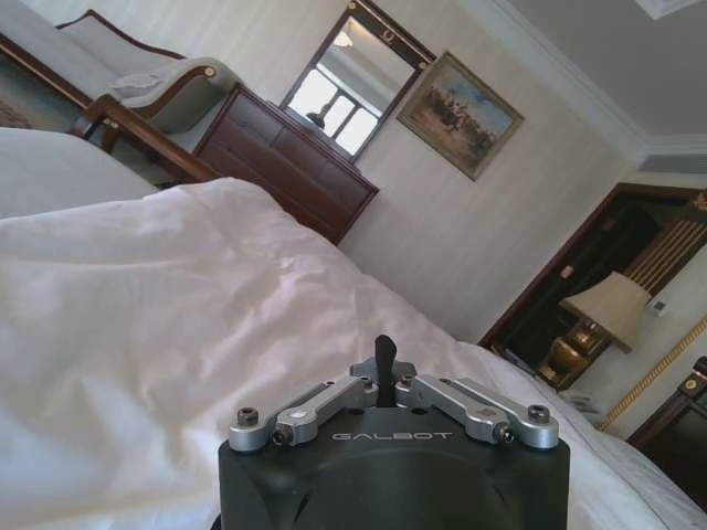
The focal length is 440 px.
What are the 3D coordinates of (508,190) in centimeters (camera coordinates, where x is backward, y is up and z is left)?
(-350.3, 65.0, -122.8)

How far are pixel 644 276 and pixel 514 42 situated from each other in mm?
1921

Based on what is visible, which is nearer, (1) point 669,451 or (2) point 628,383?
(1) point 669,451

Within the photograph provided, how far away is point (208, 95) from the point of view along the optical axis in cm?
280.1

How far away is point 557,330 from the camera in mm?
3504

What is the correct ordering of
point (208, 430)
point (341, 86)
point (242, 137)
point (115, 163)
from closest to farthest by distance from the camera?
point (208, 430) < point (115, 163) < point (242, 137) < point (341, 86)

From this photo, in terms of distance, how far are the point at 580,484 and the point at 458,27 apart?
10.353 ft

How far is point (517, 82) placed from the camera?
10.818ft

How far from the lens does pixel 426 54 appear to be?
10.364 feet

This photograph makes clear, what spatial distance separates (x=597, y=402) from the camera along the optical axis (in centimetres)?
238.1

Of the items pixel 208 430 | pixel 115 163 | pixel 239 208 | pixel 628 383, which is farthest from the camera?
pixel 628 383

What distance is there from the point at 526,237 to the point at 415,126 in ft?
4.247

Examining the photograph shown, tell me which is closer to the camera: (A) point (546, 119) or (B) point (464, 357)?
(B) point (464, 357)

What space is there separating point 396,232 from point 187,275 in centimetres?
301.4

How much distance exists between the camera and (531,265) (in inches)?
144.50

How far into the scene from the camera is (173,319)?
0.505m

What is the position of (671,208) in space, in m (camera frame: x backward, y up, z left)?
(-3.002, 0.438, -2.183)

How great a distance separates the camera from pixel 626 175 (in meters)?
3.476

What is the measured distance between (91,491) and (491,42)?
12.001 feet

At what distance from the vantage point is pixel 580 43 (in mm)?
2960

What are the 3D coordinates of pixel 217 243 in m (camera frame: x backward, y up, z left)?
(-0.787, 0.050, 0.251)

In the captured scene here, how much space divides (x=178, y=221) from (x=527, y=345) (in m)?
3.425
